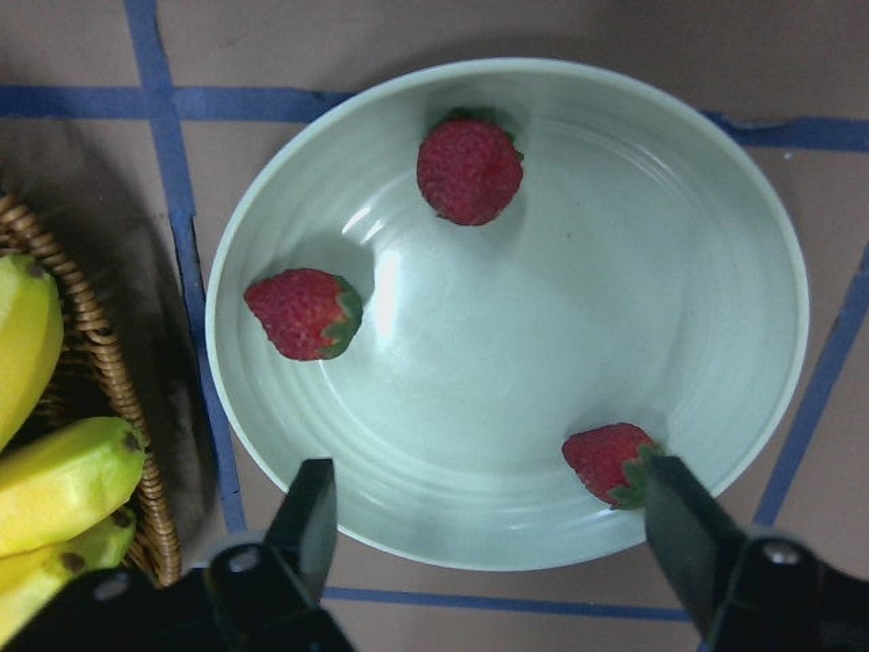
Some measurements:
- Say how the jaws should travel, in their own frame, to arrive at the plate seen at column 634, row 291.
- right by 0.052 m / up by 0.037 m / forward by 0.067 m
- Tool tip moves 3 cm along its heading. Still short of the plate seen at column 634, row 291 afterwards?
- yes
